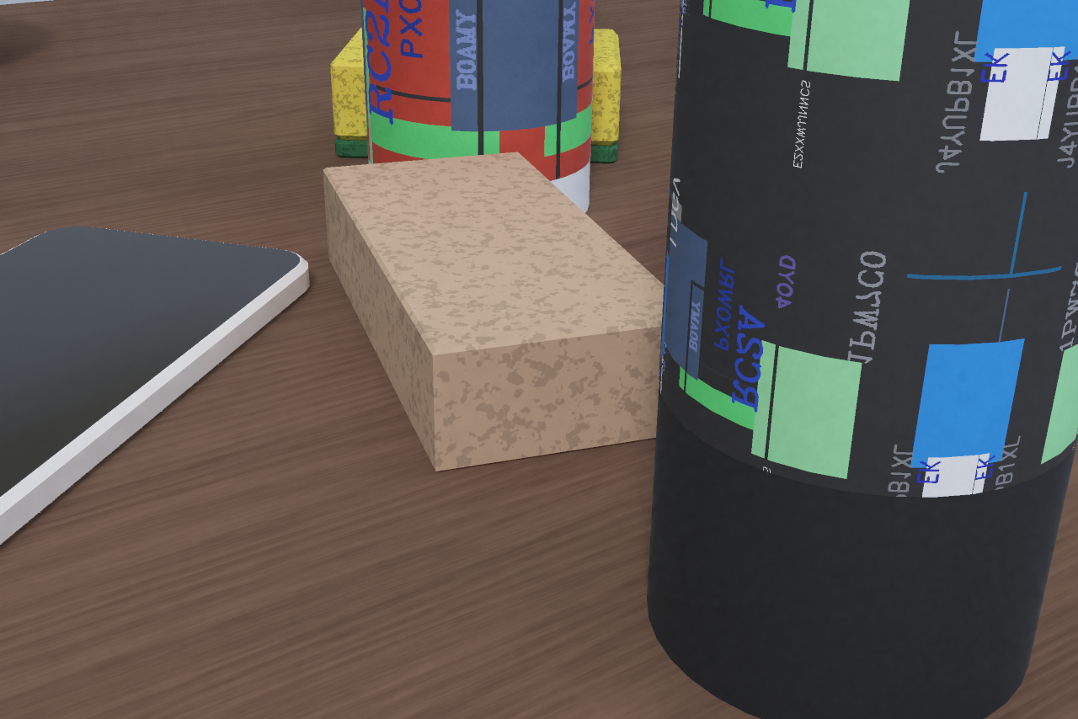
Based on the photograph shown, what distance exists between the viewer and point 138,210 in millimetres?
382

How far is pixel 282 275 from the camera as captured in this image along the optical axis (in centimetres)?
31.4

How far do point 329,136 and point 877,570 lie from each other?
0.330 metres

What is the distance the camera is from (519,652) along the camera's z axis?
0.646 feet

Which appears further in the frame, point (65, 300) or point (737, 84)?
point (65, 300)

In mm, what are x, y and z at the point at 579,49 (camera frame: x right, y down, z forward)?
(11, -86, 356)

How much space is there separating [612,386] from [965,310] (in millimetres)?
104

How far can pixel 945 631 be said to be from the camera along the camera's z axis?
173mm

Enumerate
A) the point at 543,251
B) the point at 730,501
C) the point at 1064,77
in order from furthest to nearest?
the point at 543,251
the point at 730,501
the point at 1064,77

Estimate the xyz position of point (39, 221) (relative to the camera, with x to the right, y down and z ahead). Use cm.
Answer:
(-14.5, -4.0, 37.2)

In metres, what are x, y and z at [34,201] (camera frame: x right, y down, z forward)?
(-0.153, -0.048, 0.388)

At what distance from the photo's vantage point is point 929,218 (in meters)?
0.147

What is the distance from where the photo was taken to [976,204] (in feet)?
0.479

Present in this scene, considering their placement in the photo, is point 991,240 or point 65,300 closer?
point 991,240

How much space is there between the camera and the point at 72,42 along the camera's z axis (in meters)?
0.595

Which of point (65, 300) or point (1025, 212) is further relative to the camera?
point (65, 300)

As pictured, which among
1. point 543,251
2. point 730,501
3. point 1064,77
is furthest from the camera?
point 543,251

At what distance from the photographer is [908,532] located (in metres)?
0.165

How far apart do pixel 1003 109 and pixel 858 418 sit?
4.1 cm

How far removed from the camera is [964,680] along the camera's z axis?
17.8cm

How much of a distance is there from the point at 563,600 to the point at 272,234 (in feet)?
0.623

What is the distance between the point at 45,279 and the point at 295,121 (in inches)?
7.11

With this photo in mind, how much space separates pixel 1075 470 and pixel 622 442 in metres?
0.088
